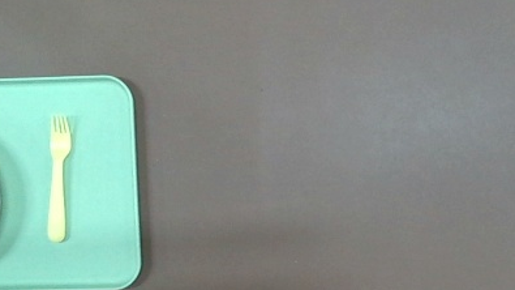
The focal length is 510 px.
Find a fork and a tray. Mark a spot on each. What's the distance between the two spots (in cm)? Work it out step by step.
Fork: at (60, 128), depth ≈ 62.4 cm
Tray: at (4, 115), depth ≈ 62.5 cm
Difference in the image plane ≈ 7.3 cm
Depth difference = 62.5 - 62.4 = 0.1 cm
Straight-line distance = √(difference in the image plane² + depth difference²) = √(7.3² + 0.1²) = 7.3 cm
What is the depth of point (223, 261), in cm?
63.4
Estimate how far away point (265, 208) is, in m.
0.629
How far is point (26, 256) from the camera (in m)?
0.635
